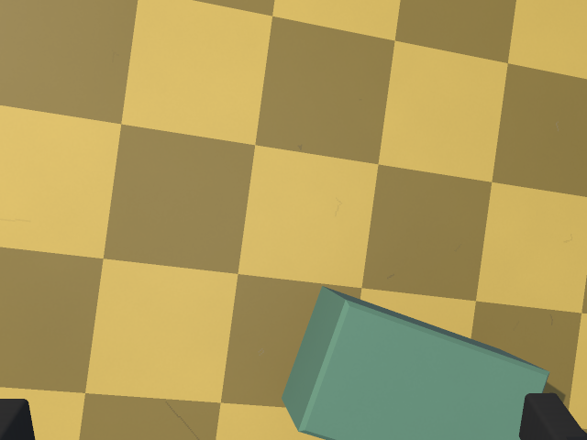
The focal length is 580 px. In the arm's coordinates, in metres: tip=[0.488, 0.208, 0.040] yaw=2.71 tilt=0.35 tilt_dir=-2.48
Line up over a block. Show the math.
Block: pixel (402, 379)
Spot straight below the gripper: (243, 337)
Offset right in the image ≈ 0.041 m
Offset up in the image ≈ -0.007 m
Image right, in the arm's axes = (cos(yaw), sin(yaw)) = (cos(2.71), sin(2.71)) = (-0.908, 0.418)
Image up, in the arm's axes = (-sin(yaw), cos(yaw)) = (-0.418, -0.908)
Move = offset right × image right + offset up × image up = 0.041 × (-0.908, 0.418) + (-0.007) × (-0.418, -0.908) = (-0.034, 0.023) m
Goal = tip + move = (0.488, 0.208) + (-0.034, 0.023) = (0.454, 0.231) m
Distance to move = √((-0.034)² + 0.023²) = 0.041 m
Lined up before the move (within 0.02 m)? 0.041 ≥ 0.02, so no
